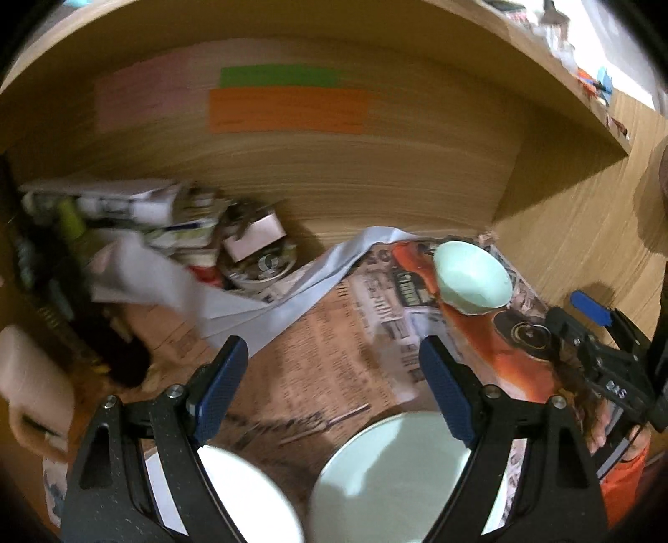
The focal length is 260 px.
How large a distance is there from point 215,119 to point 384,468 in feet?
1.389

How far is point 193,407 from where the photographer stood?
0.064 meters

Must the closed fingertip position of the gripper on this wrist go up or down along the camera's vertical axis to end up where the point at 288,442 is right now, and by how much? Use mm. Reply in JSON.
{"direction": "down", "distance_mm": 132}

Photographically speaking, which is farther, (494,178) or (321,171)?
(494,178)

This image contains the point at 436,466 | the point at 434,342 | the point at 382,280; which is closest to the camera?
the point at 434,342

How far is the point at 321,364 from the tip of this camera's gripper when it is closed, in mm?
162

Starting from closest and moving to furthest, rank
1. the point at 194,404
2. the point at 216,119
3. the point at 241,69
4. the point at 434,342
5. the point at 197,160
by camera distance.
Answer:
the point at 194,404
the point at 434,342
the point at 241,69
the point at 216,119
the point at 197,160

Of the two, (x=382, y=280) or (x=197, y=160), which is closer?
(x=197, y=160)

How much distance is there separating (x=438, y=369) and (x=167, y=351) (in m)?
0.271

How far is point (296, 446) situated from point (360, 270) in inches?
10.52

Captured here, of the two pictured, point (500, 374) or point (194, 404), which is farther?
point (500, 374)

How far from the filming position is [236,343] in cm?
10.1

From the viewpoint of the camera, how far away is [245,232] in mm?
296

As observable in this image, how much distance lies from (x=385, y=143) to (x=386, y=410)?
0.336 m

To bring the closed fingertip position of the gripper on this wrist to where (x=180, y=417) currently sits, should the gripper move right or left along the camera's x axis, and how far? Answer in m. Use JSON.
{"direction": "left", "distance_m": 0.047}

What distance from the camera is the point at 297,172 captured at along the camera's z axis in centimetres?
33.2

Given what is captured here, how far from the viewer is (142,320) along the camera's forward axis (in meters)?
0.219

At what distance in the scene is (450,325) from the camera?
1.093 ft

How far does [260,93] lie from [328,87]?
8.3 centimetres

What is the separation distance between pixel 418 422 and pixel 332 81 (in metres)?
0.386

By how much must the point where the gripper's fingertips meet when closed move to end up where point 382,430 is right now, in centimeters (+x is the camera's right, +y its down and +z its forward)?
(4.4, 10.8, 6.2)

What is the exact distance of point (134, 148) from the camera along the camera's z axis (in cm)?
23.9

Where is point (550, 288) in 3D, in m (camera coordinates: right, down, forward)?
(0.370, 0.034, 0.318)

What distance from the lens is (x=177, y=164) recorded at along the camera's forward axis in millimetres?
277

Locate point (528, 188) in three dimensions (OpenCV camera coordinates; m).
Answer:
(0.353, -0.146, 0.345)

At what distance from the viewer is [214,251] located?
0.274 m

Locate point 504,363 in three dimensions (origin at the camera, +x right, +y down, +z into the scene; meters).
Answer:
(0.237, 0.130, 0.279)
